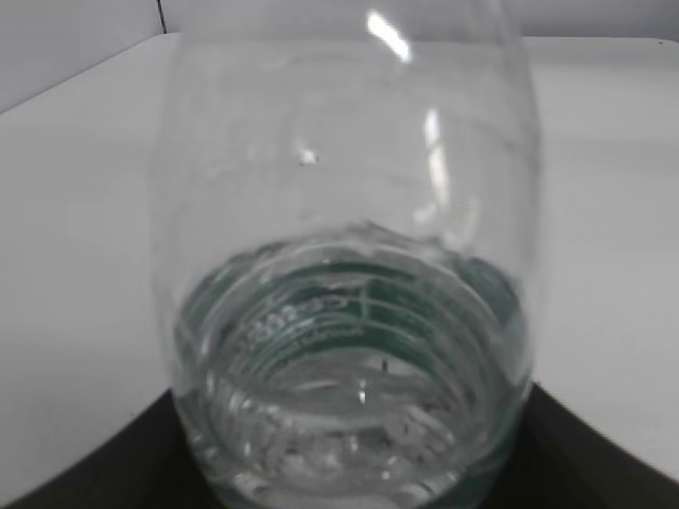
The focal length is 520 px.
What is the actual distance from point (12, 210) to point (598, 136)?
35.1 centimetres

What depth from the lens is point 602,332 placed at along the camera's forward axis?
0.627 ft

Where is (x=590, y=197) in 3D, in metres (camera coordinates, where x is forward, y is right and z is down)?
(0.273, 0.130, -0.021)

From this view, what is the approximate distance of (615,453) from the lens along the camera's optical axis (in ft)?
0.255

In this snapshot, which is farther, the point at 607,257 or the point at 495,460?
the point at 607,257

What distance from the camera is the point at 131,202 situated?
290 millimetres

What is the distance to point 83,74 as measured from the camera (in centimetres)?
51.1

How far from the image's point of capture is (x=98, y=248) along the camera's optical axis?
0.250 meters

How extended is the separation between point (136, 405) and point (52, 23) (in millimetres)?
464

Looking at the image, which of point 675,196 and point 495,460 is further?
point 675,196

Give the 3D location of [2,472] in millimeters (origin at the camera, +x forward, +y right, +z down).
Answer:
(152, -98, 68)

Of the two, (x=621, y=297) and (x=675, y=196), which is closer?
(x=621, y=297)

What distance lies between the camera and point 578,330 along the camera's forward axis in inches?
7.57

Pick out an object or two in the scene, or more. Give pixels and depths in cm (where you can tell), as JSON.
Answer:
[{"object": "cestbon bottle", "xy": [350, 276]}, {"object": "dark green label band", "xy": [371, 302]}, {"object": "white table", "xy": [74, 212], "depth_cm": 27.9}]

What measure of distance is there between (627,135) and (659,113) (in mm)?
55

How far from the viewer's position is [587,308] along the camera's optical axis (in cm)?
20.2

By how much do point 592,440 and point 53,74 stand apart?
550 millimetres

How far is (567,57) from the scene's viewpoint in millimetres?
506
